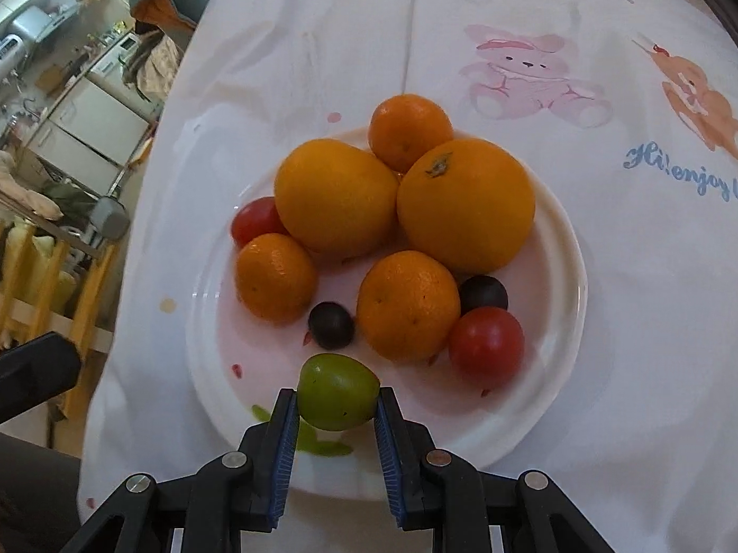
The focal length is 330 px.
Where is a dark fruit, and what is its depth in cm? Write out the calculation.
Position in the image: (329, 323)
Opposite edges: (320, 302), (342, 348)
Apparent size = √((342 - 320)² + (348 - 302)²) = 51 px
Physical size ≈ 2.4 cm
Distance = focal length × physical size / apparent size = 330 × 2.4 / 51 = 15.5 cm
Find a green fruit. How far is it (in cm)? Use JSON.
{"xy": [336, 392], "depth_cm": 11.4}
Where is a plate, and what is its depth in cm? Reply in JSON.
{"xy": [242, 359], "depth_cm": 16.6}
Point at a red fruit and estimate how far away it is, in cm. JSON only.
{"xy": [488, 339], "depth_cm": 10.4}
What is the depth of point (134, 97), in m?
1.699
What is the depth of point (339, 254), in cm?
15.3
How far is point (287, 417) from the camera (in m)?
0.103
